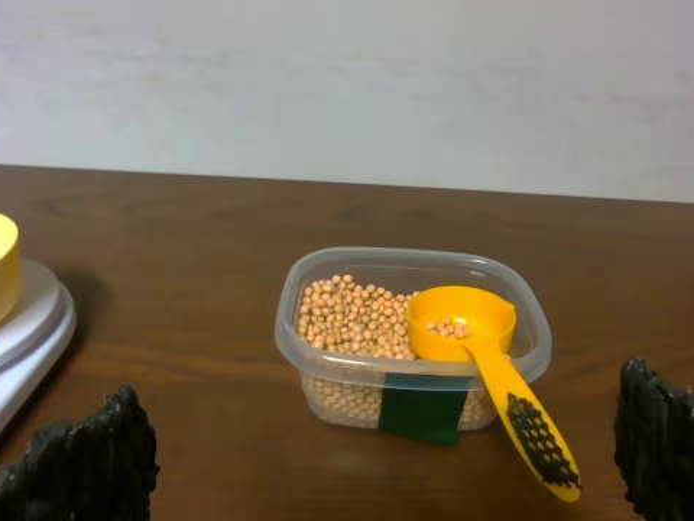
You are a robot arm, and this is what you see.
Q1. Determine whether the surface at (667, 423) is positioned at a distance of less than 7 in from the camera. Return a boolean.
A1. True

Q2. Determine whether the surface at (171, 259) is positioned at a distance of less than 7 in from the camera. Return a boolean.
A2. False

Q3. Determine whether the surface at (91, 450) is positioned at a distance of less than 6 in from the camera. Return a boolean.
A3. True

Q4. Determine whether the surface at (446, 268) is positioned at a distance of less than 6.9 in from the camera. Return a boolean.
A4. False

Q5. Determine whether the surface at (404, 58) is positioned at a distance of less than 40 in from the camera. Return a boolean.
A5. True

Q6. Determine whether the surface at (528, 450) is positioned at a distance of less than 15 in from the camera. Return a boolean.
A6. True

